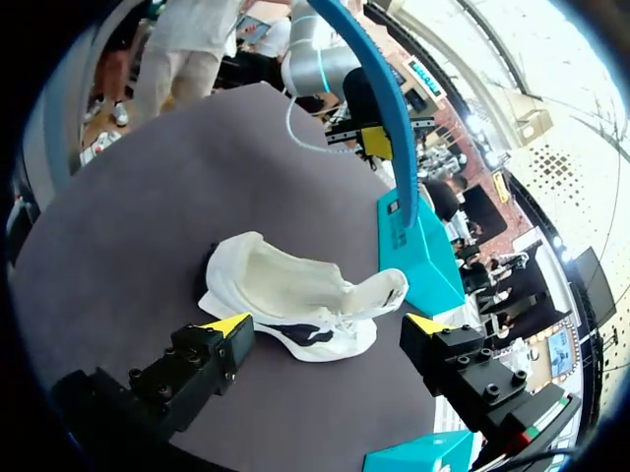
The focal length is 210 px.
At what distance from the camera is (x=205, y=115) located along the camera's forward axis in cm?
35.0

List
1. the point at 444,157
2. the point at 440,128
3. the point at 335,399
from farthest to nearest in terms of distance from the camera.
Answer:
the point at 440,128, the point at 444,157, the point at 335,399

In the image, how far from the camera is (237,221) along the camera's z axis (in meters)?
0.308

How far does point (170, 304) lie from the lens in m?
0.185

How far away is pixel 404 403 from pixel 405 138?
0.522m

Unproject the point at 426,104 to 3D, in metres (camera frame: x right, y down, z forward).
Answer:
(2.847, -4.005, 4.588)

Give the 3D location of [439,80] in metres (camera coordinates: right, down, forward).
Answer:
(3.192, -4.682, 3.975)

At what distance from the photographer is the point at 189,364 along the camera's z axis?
5.1 centimetres

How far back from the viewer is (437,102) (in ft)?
14.529

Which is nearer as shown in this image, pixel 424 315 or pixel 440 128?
pixel 424 315

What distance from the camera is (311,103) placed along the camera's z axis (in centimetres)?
204.6

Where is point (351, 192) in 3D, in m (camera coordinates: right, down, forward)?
(0.072, -0.156, 0.635)

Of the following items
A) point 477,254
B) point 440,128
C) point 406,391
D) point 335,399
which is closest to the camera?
point 335,399

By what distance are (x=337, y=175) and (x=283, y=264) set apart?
1.504ft

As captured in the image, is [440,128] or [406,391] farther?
[440,128]

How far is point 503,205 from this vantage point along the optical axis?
4.468 m

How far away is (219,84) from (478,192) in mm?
6477

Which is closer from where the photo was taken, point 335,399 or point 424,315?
point 335,399

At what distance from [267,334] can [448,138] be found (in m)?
6.659

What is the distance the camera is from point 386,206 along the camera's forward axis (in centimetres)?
66.8

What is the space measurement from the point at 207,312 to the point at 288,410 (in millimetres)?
174

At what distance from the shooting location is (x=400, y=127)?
10.6 cm

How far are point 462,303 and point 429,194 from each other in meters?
1.502
